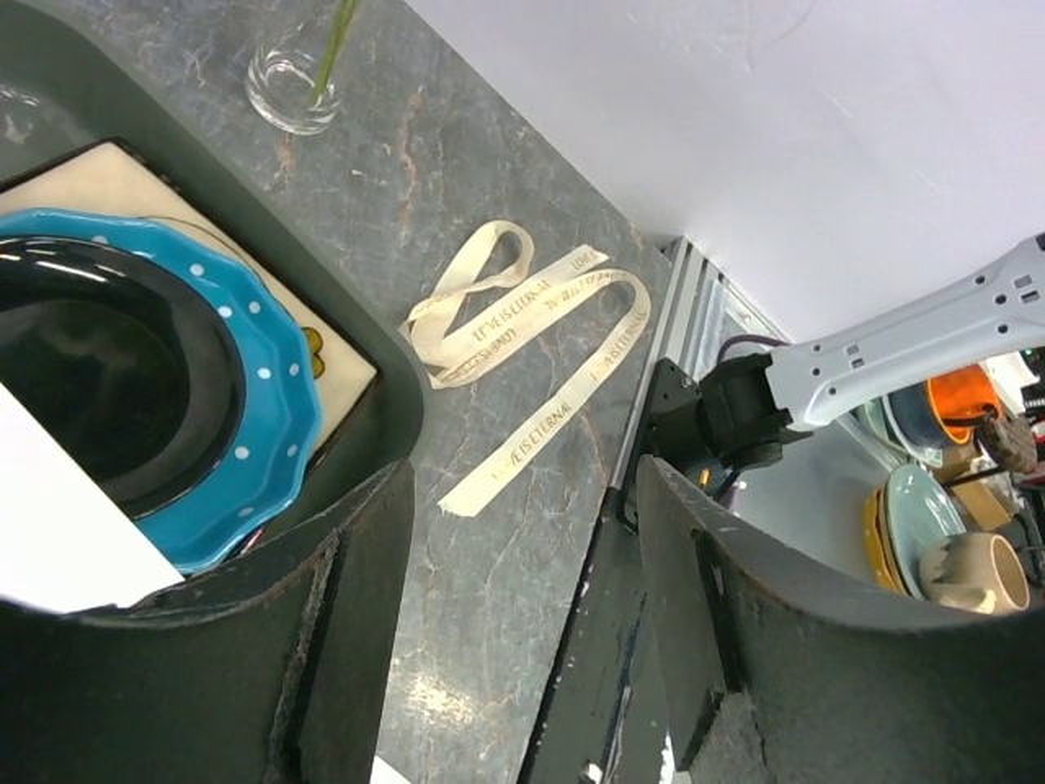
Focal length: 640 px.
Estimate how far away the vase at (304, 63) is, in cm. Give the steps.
Actual size ≈ 8.0 cm
Opposite edges: (253, 56), (345, 70)
Size in the image = √((345 - 253)² + (70 - 56)²) = 93 px
Distance = focal length × actual size / size in the image = 640 × 8.0 / 93 = 55.1 cm
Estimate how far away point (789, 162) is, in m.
0.693
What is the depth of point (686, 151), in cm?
71.5
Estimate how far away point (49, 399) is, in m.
0.293
